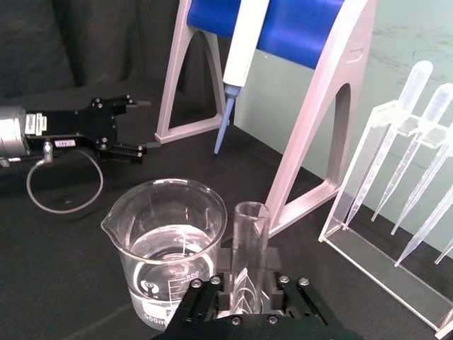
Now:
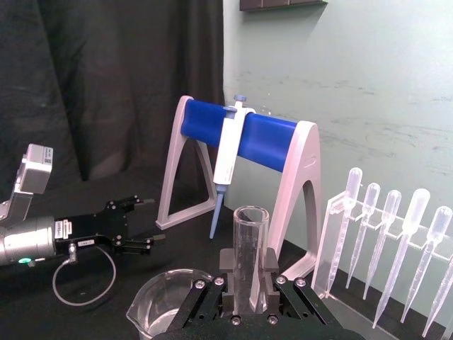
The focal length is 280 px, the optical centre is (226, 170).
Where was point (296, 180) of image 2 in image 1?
[332, 79]
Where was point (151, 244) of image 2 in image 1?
[143, 152]
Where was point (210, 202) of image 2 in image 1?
[218, 119]
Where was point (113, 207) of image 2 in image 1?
[99, 105]
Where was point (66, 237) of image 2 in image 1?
[39, 134]
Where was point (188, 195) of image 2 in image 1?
[193, 110]
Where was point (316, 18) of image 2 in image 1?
out of view
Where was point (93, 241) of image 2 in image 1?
[73, 143]
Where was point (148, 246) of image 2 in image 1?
[139, 154]
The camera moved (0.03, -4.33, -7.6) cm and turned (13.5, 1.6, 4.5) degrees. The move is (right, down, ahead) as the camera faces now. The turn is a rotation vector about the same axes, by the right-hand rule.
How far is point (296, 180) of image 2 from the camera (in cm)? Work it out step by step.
In image 1: (332, 79)
Lens distortion: small
With the camera's turn undone = (332, 79) rotated by (-13.5, -1.6, -4.5) degrees = (314, 141)
Disparity in y = 141 − 180 = -39 px
Pixels from centre = 141 − 170 = -29 px
Depth = (focal length × move down − pixels from centre × move ahead) / disparity = (280 × (-4.33) − (-29) × (-7.6)) / (-39) = (-1212.4 − 220.4) / (-39) = -1432.8 / (-39) = 36.7 cm
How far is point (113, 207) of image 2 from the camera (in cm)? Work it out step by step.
In image 1: (99, 105)
Lens distortion: small
With the camera's turn undone = (99, 105) rotated by (-13.5, -1.6, -4.5) degrees = (90, 182)
Disparity in y = 182 − 207 = -25 px
Pixels from centre = 182 − 170 = 12 px
Depth = (focal length × move down − pixels from centre × move ahead) / disparity = (280 × (-4.33) − 12 × (-7.6)) / (-25) = (-1212.4 − (-91.2)) / (-25) = -1121.2 / (-25) = 44.8 cm
